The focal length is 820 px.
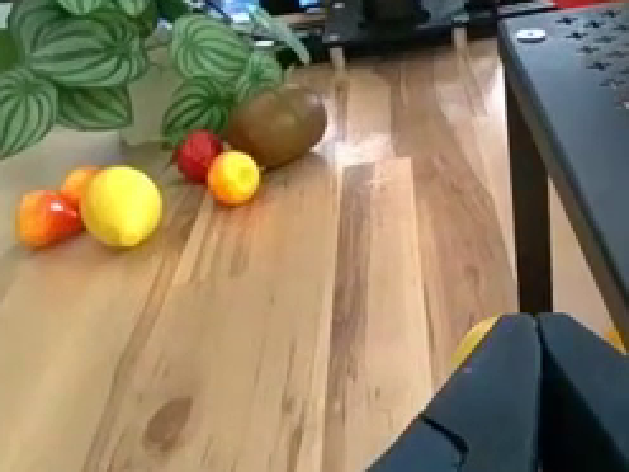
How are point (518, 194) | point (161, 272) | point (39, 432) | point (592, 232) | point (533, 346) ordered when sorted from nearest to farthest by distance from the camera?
point (533, 346) → point (592, 232) → point (518, 194) → point (39, 432) → point (161, 272)

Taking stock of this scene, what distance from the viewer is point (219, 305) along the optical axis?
0.443 metres

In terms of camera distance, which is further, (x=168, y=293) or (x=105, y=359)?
(x=168, y=293)

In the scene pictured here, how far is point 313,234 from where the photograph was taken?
1.599 ft

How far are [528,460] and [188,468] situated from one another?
11.39 inches

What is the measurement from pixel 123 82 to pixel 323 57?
0.761ft

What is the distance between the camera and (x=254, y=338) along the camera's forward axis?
0.407 m

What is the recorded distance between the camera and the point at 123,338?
434 millimetres

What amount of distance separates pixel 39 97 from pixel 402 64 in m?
0.294

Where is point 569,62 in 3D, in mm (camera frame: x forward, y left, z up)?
(244, -79, 54)

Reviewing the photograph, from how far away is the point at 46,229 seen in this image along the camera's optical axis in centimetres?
53.5

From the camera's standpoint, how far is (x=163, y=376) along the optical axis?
0.397m

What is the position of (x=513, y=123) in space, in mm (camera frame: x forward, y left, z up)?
(301, -75, 42)

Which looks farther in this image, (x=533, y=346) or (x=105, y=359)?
(x=105, y=359)

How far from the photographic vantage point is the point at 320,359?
1.253 ft

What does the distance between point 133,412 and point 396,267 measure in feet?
0.479

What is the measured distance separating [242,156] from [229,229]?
53 mm

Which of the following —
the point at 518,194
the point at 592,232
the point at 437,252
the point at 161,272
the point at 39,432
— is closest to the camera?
the point at 592,232

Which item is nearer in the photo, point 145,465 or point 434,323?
point 145,465

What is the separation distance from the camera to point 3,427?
393 mm

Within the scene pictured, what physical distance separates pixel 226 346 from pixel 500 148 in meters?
0.232

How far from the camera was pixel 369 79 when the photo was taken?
2.302ft

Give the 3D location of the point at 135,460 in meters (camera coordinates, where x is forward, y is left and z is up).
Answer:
(0.349, 0.069, -0.089)
